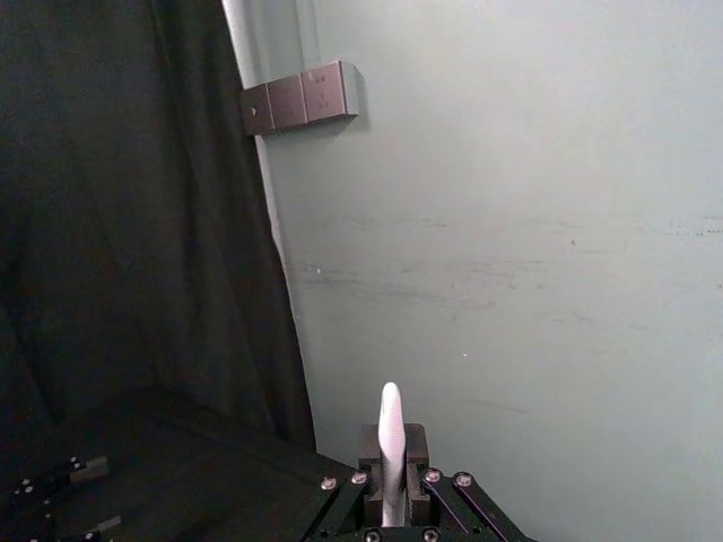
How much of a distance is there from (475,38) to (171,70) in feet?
1.841

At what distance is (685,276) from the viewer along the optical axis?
0.572m

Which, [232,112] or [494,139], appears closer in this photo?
[494,139]

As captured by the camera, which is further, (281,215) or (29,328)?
(281,215)

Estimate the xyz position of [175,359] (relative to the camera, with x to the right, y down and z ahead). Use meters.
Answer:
(-0.396, 0.188, 0.946)

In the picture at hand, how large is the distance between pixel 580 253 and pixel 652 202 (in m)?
0.111

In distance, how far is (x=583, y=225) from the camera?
24.62 inches

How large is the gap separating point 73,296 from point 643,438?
0.980m

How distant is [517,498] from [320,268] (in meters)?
0.584

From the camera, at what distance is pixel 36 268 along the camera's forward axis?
2.486 feet

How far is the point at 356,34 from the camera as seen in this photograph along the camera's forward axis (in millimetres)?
741

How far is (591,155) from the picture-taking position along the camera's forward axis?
1.951 feet

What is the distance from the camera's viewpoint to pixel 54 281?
0.781 metres

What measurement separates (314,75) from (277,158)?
0.700 ft

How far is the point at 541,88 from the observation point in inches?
23.90

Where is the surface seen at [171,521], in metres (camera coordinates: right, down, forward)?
(-0.236, 0.310, 0.548)

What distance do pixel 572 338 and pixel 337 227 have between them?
0.466 m

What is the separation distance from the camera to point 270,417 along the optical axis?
105.4cm

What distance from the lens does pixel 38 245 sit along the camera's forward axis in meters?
0.755

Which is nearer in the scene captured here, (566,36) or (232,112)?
(566,36)

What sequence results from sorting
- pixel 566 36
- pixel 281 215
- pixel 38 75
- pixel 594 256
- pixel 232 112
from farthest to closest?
1. pixel 281 215
2. pixel 232 112
3. pixel 38 75
4. pixel 594 256
5. pixel 566 36

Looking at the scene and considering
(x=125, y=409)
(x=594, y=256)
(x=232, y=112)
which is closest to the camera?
(x=594, y=256)

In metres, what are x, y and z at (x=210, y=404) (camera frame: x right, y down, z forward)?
(-0.338, 0.300, 0.996)
